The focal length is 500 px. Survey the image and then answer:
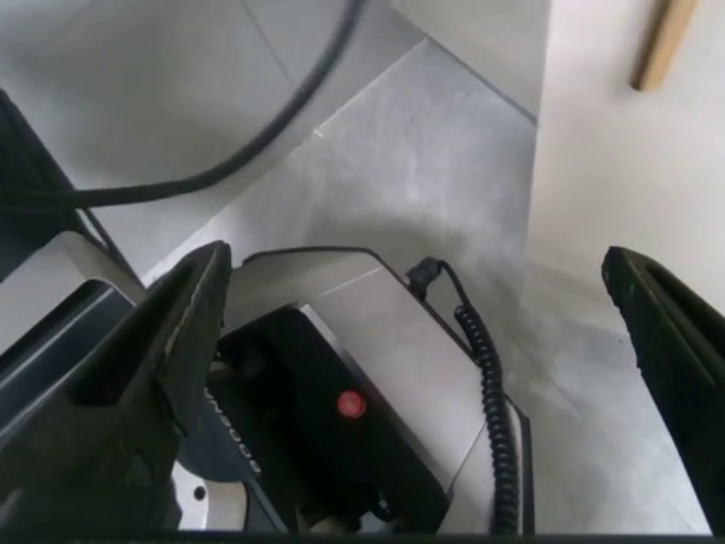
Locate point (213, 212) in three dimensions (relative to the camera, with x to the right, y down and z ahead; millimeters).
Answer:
(-265, -107, 898)

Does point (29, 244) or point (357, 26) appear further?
point (357, 26)

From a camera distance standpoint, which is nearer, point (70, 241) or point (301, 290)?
point (70, 241)

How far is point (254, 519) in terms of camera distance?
1.380 ft

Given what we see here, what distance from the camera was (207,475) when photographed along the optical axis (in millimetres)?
429

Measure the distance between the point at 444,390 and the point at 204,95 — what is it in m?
0.510

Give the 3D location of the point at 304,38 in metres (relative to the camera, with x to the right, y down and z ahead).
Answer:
(-0.081, -0.330, 0.701)

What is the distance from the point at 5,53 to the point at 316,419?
51.3 cm

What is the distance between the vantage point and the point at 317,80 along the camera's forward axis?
2.569 ft

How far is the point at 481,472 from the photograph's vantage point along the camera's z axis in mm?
551

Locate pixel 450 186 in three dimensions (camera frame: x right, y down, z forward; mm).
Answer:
(142, -136, 788)

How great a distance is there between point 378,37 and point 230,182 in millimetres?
344

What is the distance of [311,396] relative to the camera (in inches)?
22.84

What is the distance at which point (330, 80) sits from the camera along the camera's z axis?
31.34 inches

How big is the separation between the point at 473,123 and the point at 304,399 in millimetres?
508

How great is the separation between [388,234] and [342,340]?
263mm

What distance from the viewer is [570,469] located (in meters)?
0.601

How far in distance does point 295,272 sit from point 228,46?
31.1cm

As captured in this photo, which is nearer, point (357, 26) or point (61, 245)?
point (61, 245)

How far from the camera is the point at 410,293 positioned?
619mm

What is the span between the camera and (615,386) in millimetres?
607
